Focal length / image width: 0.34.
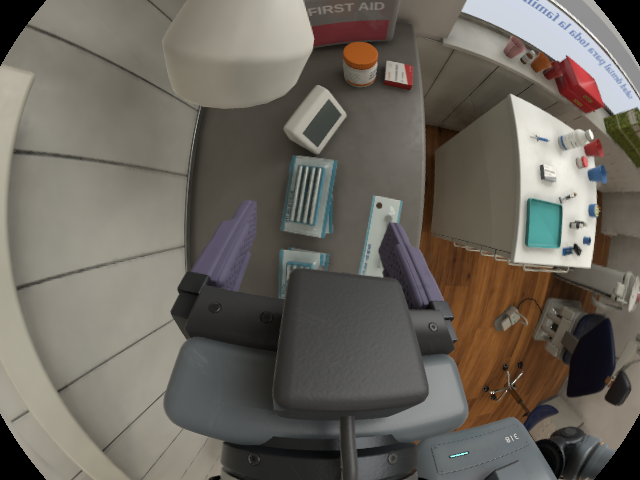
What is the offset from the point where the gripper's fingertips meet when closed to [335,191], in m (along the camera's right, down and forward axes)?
(0.034, -0.102, 0.334)

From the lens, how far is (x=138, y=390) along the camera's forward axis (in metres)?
0.313

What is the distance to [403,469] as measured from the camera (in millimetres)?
29

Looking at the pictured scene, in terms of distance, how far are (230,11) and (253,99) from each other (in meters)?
0.112

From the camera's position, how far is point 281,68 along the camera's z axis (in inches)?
7.24

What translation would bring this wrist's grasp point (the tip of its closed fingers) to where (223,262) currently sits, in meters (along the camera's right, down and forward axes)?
(-0.046, 0.020, -0.063)

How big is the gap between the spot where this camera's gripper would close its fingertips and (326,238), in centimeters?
35.0

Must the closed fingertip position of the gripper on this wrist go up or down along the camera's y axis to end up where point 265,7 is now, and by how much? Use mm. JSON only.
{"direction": "up", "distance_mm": 211}

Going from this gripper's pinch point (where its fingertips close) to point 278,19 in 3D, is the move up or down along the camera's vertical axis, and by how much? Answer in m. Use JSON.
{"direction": "up", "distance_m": 0.208}

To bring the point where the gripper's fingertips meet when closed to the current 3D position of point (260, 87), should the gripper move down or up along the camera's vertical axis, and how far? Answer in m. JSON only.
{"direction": "up", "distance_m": 0.161}

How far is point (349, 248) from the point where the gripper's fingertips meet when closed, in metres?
0.353

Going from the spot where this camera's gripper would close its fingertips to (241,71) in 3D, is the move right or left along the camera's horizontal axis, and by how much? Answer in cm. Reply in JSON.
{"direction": "left", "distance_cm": 8.0}

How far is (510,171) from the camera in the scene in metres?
0.467

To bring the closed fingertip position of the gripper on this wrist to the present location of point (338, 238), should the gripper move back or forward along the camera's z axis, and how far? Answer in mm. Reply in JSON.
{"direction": "forward", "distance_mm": 346}

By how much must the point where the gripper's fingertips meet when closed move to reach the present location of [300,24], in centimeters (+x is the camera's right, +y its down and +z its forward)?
(-2.2, -22.6, -0.2)

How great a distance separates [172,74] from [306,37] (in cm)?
16.1

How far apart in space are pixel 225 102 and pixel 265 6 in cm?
11.9

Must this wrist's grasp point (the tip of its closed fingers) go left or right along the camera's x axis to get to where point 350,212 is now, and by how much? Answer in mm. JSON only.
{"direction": "right", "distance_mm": 68}

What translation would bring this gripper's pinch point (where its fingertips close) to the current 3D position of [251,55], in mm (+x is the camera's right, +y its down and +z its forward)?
(-67, -168, -7)

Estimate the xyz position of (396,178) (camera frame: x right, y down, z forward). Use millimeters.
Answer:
(176, -141, 470)
